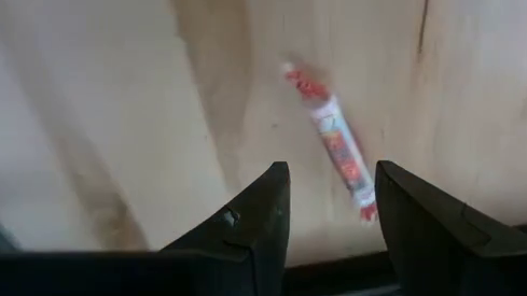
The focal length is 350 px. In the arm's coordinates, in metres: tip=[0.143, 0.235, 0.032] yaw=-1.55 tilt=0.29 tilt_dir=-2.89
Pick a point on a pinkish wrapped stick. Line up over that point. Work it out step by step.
Pinkish wrapped stick: at (336, 140)
Going straight down, the gripper lands at: (329, 115)
Gap right in the picture ≈ 0.004 m
Gap up in the picture ≈ -0.014 m
Picture right, in the arm's axes = (cos(yaw), sin(yaw)) = (cos(-1.55), sin(-1.55)) = (0.021, -1.000)
Picture up, in the arm's axes = (-sin(yaw), cos(yaw)) = (1.000, 0.021)
Move = gap right * picture right + gap up * picture up = 0.004 * (0.021, -1.000) + (-0.014) * (1.000, 0.021) = (-0.014, -0.004) m
Goal = tip + move = (0.143, 0.235) + (-0.014, -0.004) = (0.129, 0.231) m
Distance to move = sqrt((-0.014)^2 + (-0.004)^2) = 0.015 m
Already lined up (within 0.02 m)? 0.015 < 0.02, so yes
